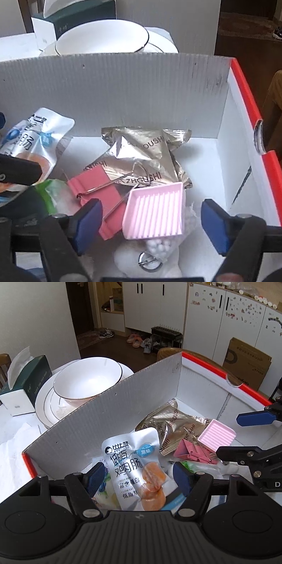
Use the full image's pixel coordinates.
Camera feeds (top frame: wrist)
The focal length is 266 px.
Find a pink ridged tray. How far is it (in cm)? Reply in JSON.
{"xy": [155, 211], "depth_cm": 18.7}
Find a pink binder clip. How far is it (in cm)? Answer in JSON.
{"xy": [94, 188], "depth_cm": 19.0}
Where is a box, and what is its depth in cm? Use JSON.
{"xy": [247, 99], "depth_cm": 19.2}
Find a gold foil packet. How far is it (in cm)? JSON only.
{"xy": [148, 152], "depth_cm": 23.5}
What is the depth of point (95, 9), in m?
0.444
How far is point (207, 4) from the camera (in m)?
1.101
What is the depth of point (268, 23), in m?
2.497
